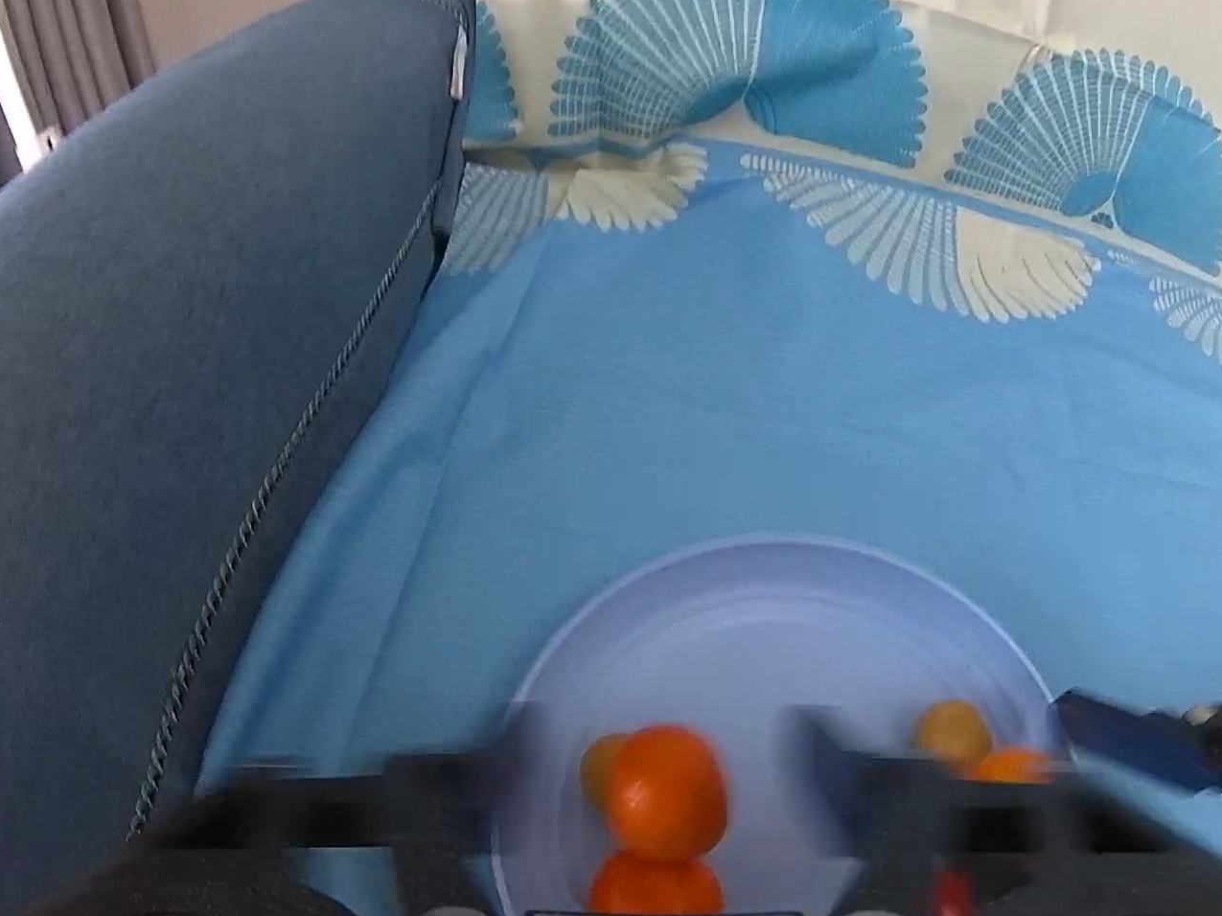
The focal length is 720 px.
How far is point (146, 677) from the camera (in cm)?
17.7
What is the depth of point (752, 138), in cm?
42.5
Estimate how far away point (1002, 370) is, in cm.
35.3
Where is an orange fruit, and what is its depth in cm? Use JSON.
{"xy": [664, 803], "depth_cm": 17.4}
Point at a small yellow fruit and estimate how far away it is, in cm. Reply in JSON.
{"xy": [952, 729], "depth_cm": 22.0}
